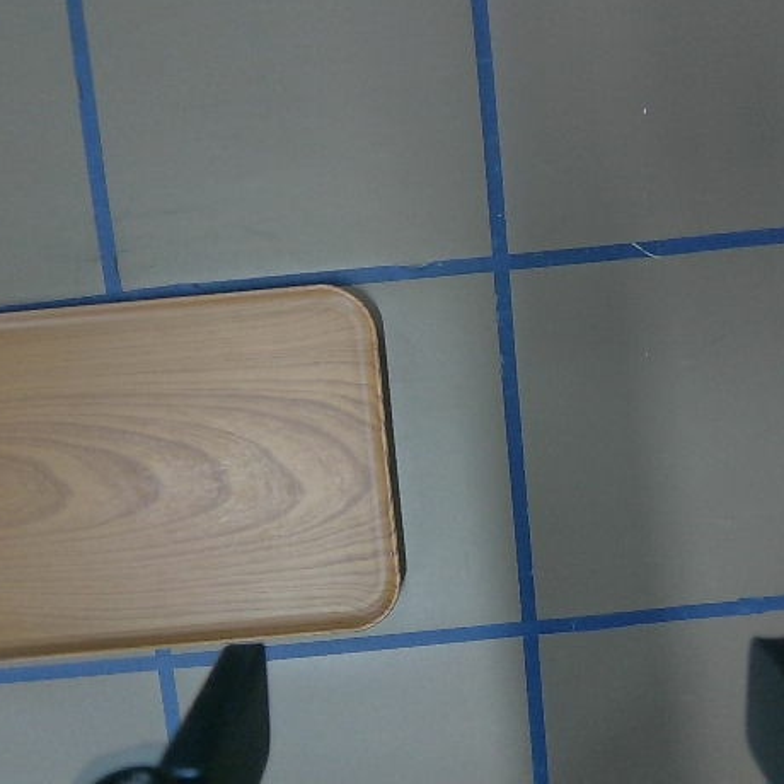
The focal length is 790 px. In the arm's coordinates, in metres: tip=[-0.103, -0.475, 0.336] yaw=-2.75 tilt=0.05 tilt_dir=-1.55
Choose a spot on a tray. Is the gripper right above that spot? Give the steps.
Tray: pixel (138, 472)
Spot straight below the gripper: (455, 430)
Gap right in the image ≈ -0.205 m
Gap up in the image ≈ -0.024 m
Image right, in the arm's axes = (cos(yaw), sin(yaw)) = (cos(-2.75), sin(-2.75)) = (-0.924, -0.382)
Image up, in the arm's axes = (-sin(yaw), cos(yaw)) = (0.382, -0.924)
Move = gap right × image right + gap up × image up = -0.205 × (-0.924, -0.382) + (-0.024) × (0.382, -0.924) = (0.180, 0.100) m
Target = tip + move = (-0.103, -0.475) + (0.180, 0.100) = (0.077, -0.375) m
Length of the move = √(0.180² + 0.100²) = 0.206 m
Lined up (within 0.02 m)? 0.206 ≥ 0.02, so no
